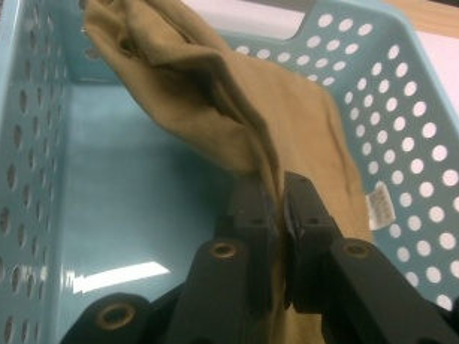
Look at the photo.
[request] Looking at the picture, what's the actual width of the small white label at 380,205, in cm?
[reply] Looks like 1.6 cm.
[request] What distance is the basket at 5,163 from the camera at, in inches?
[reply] It's roughly 4.0 in from the lens.
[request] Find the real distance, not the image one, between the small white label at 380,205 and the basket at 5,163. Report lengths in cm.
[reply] Around 20.4 cm, point to point.
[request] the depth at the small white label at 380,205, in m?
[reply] 0.215 m from the camera.
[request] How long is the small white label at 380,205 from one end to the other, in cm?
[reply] Around 2.9 cm long.
